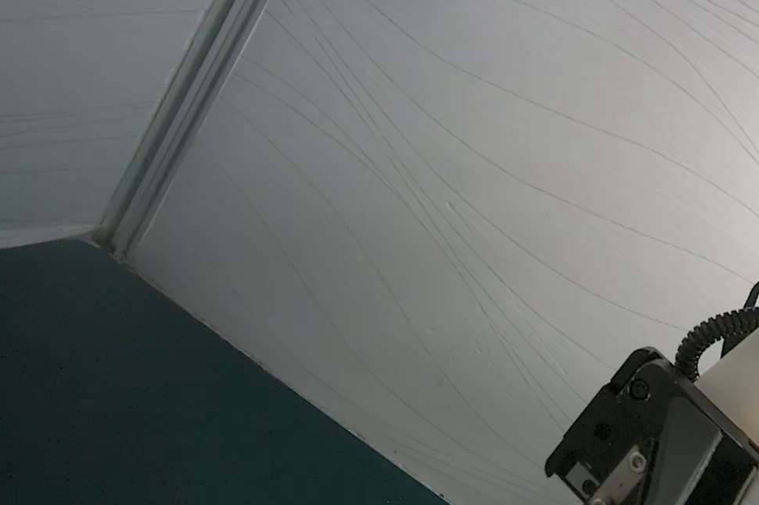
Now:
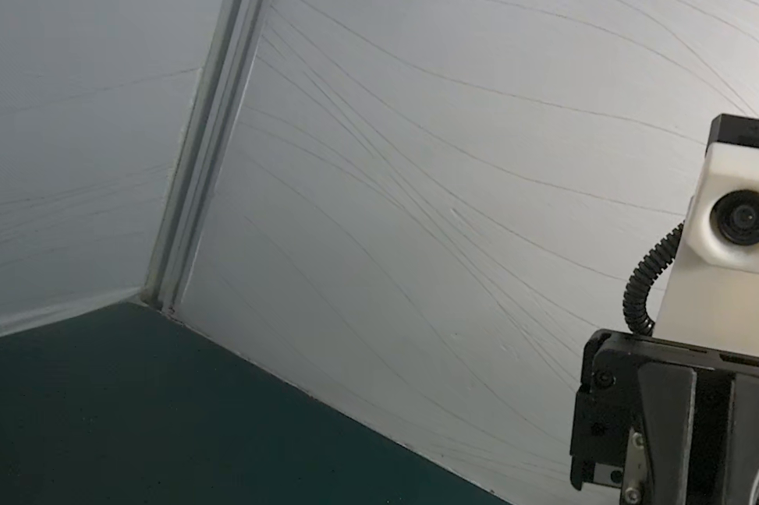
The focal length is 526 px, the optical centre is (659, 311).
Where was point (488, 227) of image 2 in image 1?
[482, 227]
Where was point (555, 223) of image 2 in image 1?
[552, 234]
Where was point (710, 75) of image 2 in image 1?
[728, 119]
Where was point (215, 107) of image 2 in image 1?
[212, 54]
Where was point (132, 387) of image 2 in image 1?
[70, 334]
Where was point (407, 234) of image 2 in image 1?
[396, 219]
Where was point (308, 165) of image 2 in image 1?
[302, 131]
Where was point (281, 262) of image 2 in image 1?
[255, 224]
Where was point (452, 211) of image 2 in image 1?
[447, 204]
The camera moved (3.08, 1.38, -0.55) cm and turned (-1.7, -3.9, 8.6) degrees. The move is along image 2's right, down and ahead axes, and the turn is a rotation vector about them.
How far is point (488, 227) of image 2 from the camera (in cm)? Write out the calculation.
In image 1: (482, 227)
Lens distortion: small
With the camera's turn undone = (482, 227) rotated by (1.7, 3.9, -8.6) degrees = (509, 237)
Shift in x = 509 - 488 = 21 px
Pixels from centre = 509 - 659 = -150 px
Depth = (focal length × move right - pixels from centre × move ahead) / shift = (526 × 3.08 - (-150) × (-0.55)) / 21 = (1620.08 - 82.5) / 21 = 1537.58 / 21 = 73.2 cm
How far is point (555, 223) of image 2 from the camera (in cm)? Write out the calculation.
In image 1: (552, 234)
Lens distortion: small
With the camera's turn undone = (552, 234) rotated by (1.7, 3.9, -8.6) degrees = (577, 233)
Shift in x = 577 - 555 = 22 px
Pixels from centre = 577 - 659 = -82 px
Depth = (focal length × move right - pixels from centre × move ahead) / shift = (526 × 3.08 - (-82) × (-0.55)) / 22 = (1620.08 - 45.1) / 22 = 1574.98 / 22 = 71.6 cm
